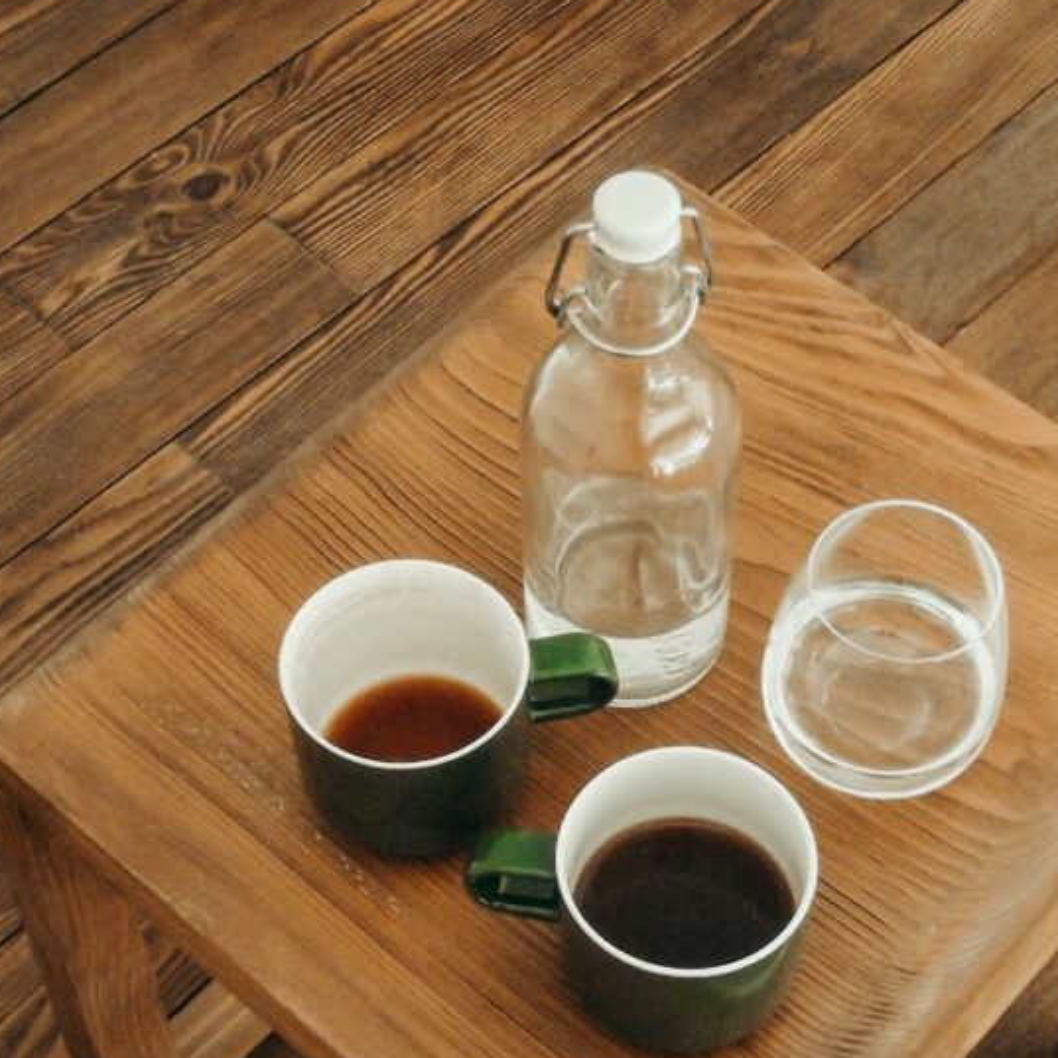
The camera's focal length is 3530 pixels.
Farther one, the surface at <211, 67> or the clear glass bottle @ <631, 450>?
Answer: the surface at <211, 67>
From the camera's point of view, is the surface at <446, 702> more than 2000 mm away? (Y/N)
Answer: N
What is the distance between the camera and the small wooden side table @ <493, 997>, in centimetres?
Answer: 113.2 cm
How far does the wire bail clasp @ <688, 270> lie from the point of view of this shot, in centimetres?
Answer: 109.4 cm
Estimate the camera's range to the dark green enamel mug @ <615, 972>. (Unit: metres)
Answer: 1.085 m
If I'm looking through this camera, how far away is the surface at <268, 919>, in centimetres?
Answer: 114.7 cm
